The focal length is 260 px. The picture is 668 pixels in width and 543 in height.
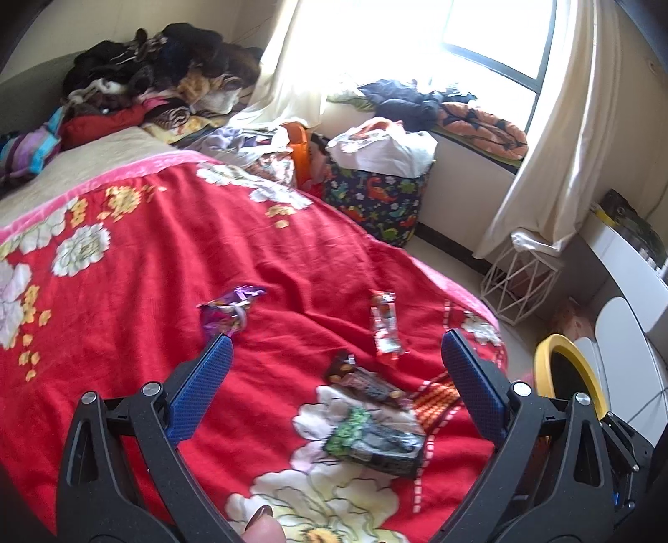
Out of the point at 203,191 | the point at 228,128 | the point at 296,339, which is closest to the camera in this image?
the point at 296,339

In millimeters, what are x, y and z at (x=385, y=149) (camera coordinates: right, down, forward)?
(216, -487, 982)

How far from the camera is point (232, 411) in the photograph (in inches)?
6.02

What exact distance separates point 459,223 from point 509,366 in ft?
2.814

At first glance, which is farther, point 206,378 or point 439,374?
point 439,374

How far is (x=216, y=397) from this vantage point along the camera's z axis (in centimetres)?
15.6

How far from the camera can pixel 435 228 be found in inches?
58.05

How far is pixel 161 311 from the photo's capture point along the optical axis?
0.194 metres

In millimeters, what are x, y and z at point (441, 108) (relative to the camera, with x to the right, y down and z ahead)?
(608, -883, 1156)

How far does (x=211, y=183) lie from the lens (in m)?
0.421

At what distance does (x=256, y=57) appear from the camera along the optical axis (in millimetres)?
1326

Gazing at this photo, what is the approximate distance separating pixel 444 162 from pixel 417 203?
35.3 centimetres

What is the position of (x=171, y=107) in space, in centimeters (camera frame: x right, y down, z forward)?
(-91.2, -89.5, 103.2)

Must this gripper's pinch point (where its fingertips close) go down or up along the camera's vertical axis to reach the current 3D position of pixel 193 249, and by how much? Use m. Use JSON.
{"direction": "up", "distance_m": 0.055}

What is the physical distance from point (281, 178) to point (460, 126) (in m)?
1.030

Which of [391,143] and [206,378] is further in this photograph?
[391,143]

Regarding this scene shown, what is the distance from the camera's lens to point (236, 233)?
12.78 inches

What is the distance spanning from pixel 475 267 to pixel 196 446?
1.599 m

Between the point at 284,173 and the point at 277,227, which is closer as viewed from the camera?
the point at 277,227

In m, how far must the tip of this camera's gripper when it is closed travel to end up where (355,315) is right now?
0.149

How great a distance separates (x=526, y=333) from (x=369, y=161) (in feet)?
3.974

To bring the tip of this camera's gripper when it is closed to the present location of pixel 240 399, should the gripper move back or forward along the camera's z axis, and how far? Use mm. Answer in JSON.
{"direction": "forward", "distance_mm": 31}

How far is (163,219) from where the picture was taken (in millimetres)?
296

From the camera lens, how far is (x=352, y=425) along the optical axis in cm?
16.4

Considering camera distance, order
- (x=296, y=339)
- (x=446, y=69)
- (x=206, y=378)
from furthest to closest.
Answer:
1. (x=446, y=69)
2. (x=296, y=339)
3. (x=206, y=378)

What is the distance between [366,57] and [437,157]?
944mm

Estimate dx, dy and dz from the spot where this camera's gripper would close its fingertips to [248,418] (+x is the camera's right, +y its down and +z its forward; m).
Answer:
(-0.061, 0.075, 0.023)
